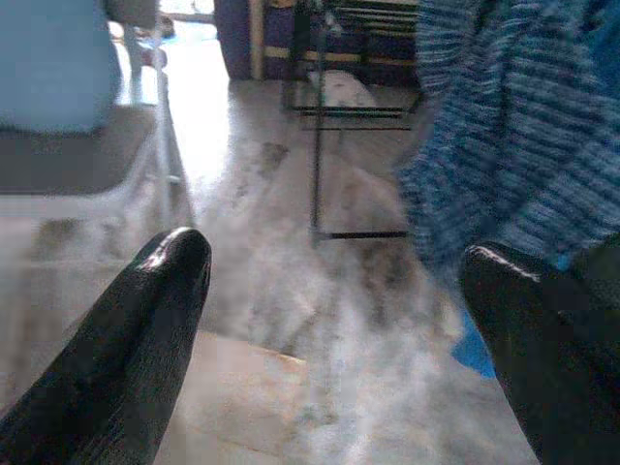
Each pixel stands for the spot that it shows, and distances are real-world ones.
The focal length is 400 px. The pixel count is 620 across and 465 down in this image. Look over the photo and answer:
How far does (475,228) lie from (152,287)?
51.8 cm

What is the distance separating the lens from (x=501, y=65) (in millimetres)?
440

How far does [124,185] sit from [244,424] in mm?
496

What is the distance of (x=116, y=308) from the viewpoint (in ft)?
0.216

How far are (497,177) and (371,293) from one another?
1.889 feet

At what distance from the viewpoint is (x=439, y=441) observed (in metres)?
0.767

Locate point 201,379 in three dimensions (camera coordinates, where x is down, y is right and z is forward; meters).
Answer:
(0.305, -0.232, 0.812)

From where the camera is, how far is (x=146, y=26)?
0.717m

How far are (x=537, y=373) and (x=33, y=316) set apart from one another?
3.462ft

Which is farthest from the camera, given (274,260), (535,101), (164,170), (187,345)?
(274,260)

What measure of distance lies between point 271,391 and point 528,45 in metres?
0.727

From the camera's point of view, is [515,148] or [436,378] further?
[436,378]

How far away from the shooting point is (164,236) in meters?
0.088

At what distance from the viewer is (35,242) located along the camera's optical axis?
1017 mm

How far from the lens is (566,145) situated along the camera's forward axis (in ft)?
1.333

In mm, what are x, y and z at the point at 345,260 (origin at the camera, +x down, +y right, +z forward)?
(77, 89, 1084)

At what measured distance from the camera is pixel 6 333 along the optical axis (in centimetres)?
84.2

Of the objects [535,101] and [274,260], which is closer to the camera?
[535,101]

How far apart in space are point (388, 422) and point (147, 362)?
2.691 feet

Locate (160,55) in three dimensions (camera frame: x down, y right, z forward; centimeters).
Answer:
(-33.2, -28.7, 73.6)

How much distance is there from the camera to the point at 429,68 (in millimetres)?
577

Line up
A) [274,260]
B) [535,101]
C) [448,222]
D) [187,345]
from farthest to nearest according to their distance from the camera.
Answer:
[274,260], [448,222], [535,101], [187,345]

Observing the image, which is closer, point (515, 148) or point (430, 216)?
point (515, 148)
